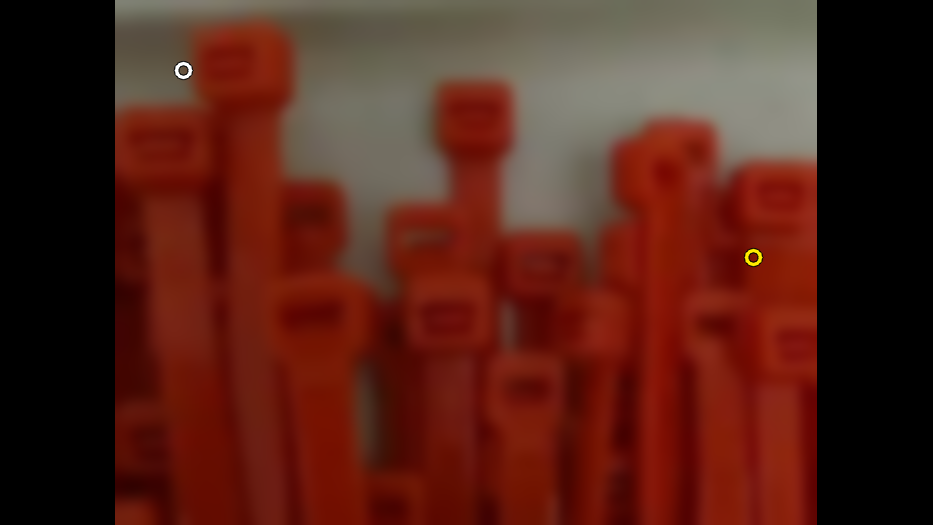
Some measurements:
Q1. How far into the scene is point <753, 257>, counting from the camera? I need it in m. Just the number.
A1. 0.112

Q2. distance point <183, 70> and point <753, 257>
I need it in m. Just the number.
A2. 0.070

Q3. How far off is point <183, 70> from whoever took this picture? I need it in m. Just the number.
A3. 0.113

